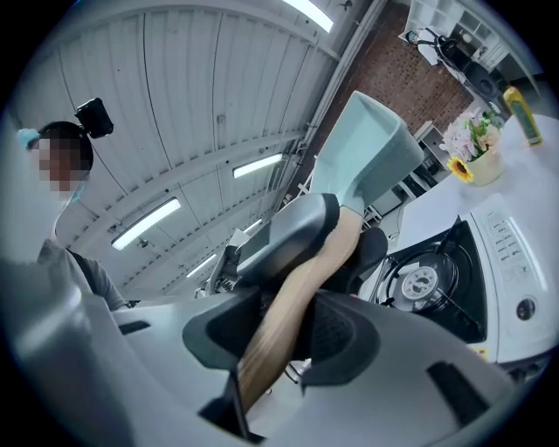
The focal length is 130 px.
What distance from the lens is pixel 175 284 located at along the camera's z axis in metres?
3.61

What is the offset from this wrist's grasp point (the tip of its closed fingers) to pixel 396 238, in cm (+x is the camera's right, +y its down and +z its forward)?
(165.1, 16.5, 144.1)

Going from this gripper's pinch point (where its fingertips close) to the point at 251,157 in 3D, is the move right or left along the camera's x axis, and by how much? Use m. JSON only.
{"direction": "left", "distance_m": 0.685}

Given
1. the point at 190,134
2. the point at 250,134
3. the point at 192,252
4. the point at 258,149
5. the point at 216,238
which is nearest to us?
the point at 190,134

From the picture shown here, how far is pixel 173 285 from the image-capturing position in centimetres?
355.4

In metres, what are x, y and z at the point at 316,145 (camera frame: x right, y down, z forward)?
(0.898, -2.096, 3.161)

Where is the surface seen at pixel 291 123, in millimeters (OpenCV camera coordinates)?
(197, -2370, 2670)

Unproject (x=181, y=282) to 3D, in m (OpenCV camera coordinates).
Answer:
(-3.571, 2.066, 3.727)

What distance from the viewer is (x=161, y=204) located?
147.0 cm

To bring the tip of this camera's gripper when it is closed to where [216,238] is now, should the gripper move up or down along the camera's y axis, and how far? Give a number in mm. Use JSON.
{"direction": "down", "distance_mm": 466}

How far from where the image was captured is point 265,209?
5.05 meters

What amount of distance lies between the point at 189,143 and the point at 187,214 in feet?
5.05

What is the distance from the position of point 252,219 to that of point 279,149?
2726 millimetres

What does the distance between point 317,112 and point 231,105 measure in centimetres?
191.6

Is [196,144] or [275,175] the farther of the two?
[275,175]

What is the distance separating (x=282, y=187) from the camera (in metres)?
4.53

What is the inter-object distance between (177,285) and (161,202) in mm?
3514

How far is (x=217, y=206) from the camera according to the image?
3156 millimetres

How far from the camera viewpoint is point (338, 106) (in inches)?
87.44

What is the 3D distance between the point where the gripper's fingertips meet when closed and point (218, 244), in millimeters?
5292

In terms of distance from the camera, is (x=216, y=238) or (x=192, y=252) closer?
(x=192, y=252)

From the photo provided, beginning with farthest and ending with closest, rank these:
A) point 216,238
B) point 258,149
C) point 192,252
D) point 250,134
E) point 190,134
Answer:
point 216,238
point 192,252
point 258,149
point 250,134
point 190,134

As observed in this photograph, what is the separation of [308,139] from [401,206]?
263.1 centimetres

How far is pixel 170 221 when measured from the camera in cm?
218.7

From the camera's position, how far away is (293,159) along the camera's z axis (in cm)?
347.4

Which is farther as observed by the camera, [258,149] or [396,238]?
[258,149]

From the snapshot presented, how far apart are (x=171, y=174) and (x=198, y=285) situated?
459.7 centimetres
